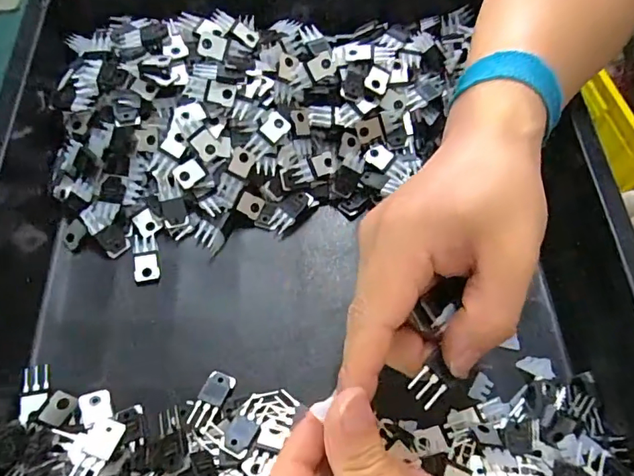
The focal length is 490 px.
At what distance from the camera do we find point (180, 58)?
0.331 meters

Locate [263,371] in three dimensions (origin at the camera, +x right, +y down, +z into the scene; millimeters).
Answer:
(-32, 81, 301)

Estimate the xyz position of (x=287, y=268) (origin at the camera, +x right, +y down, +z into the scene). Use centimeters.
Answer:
(-2.0, 2.0, 33.2)

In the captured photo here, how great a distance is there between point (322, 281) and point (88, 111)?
194 millimetres

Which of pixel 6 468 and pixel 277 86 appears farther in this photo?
pixel 277 86

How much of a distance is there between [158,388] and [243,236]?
0.372ft

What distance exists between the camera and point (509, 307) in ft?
0.680

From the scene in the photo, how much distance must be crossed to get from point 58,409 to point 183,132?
182mm

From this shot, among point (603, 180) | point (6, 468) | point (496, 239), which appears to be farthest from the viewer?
point (603, 180)

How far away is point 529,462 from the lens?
0.874 feet

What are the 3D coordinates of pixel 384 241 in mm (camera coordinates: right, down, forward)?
(28, 2, 204)

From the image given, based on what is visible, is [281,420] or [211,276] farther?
[211,276]

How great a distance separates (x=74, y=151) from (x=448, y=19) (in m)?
0.293

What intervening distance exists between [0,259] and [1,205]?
0.036 meters

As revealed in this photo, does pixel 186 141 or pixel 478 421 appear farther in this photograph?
pixel 186 141

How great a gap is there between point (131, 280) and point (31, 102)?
14.1 cm

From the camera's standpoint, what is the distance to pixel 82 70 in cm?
33.4

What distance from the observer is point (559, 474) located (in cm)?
25.6

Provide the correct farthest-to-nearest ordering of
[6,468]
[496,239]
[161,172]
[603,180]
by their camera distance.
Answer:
1. [161,172]
2. [603,180]
3. [6,468]
4. [496,239]

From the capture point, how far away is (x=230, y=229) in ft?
1.118

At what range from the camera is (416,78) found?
36.9 centimetres

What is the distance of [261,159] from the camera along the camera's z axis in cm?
34.0

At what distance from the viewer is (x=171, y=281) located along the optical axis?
326mm
